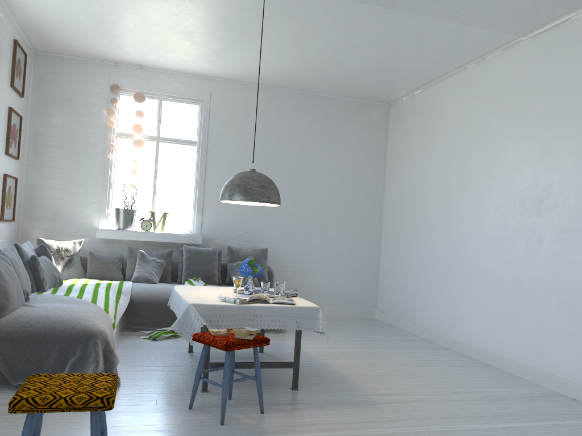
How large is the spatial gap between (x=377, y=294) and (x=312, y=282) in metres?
1.19

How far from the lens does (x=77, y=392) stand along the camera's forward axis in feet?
7.32

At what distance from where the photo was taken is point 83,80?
7.32 meters

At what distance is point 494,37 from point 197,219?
186 inches

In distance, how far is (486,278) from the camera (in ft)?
19.4

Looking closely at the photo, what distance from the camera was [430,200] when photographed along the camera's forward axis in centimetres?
720

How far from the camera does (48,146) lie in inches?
283

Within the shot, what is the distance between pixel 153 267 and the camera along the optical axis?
6.89 meters

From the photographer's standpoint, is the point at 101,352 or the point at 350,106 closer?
the point at 101,352

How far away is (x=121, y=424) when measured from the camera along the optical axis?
330cm

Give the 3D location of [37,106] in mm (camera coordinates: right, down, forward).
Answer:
(-3598, -1713, 7144)

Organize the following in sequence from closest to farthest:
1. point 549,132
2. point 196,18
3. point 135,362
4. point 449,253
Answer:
point 135,362 < point 549,132 < point 196,18 < point 449,253

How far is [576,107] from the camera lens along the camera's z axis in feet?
15.8

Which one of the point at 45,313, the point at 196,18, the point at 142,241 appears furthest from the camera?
the point at 142,241

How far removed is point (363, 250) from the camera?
337 inches

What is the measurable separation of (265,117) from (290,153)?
0.69 meters

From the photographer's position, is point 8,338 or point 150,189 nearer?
point 8,338

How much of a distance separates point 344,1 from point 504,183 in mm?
2668

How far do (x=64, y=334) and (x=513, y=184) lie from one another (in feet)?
15.5

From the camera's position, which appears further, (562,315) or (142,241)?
(142,241)

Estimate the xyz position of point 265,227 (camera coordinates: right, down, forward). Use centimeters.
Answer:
(-41, 1, 808)

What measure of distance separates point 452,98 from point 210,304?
15.2 feet

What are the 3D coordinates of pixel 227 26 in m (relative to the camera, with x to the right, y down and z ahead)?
(-0.74, -2.33, 5.85)
